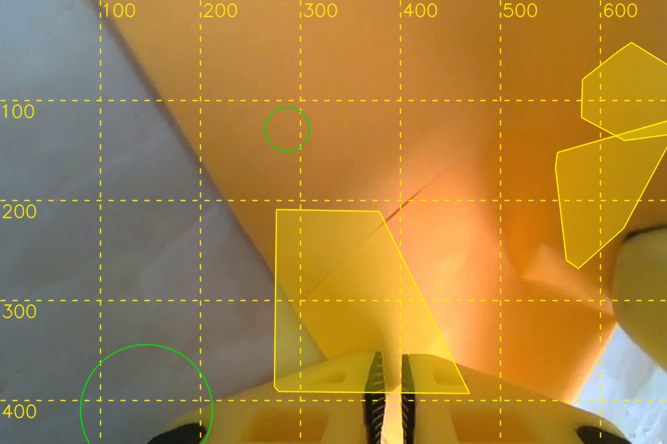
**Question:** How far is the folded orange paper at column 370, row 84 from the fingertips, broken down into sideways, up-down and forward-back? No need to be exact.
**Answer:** Travel 0.00 metres to the left, 0.05 metres up and 0.01 metres forward.

